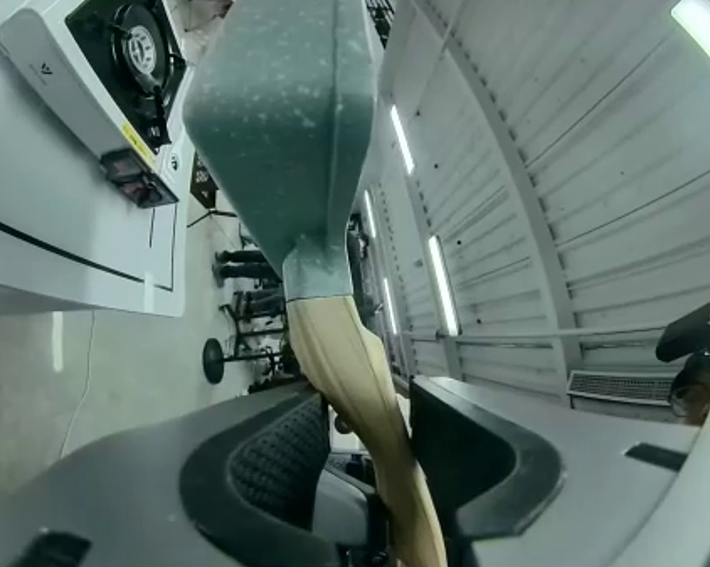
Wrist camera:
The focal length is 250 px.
closest to cam between the spot at pixel column 495, row 106 and the spot at pixel column 455, row 204?
[A] the spot at pixel column 495, row 106
[B] the spot at pixel column 455, row 204
A
I'd like to know the distance between the spot at pixel column 582, row 189 and the spot at pixel column 495, row 106.
[A] 1.22 m
[B] 3.52 m
[C] 2.07 m
[D] 0.72 m
A
How far into the scene is the spot at pixel column 606, row 270, counting from the camera?
[A] 1.27 m
[B] 0.77 m
A
Please give distance of the spot at pixel column 569, row 167 from the spot at pixel column 507, row 296.
[A] 0.97 m
[B] 1.38 m
B
Say the depth of the spot at pixel column 582, row 189.
[A] 1.31 m
[B] 0.62 m
A
Quick sanity check: the spot at pixel column 507, row 296 more than 0.98 m out from the camera?
[A] No
[B] Yes
B
